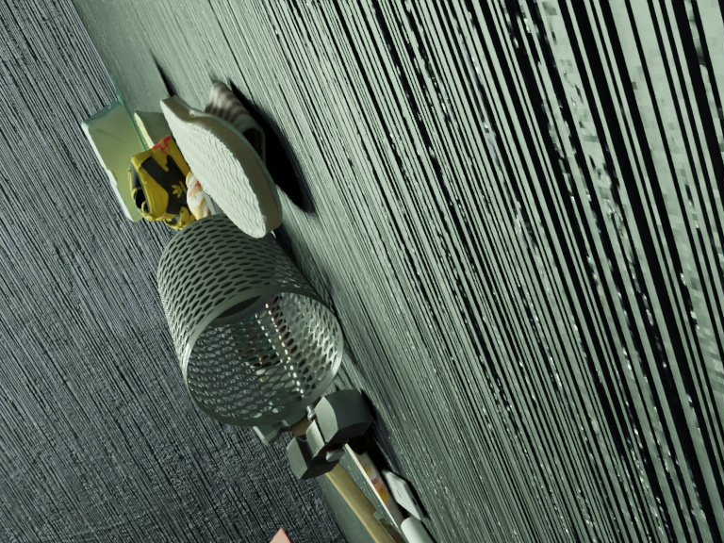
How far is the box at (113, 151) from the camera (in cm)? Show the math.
Edge pixels: (113, 80), (138, 221)
Actual size across the view ≈ 21.5 cm
Size in pixels = √((138 − 113)² + (221 − 80)²) = 143 px
Focal length ≈ 870 px
Distance = focal length × actual size / size in pixels = 870 × 21.5 / 143 = 130.8 cm
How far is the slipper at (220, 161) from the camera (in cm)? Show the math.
Edge pixels: (211, 89), (279, 226)
Actual size across the view ≈ 13.6 cm
Size in pixels = √((279 − 211)² + (226 − 89)²) = 153 px
Distance = focal length × actual size / size in pixels = 870 × 13.6 / 153 = 77.3 cm
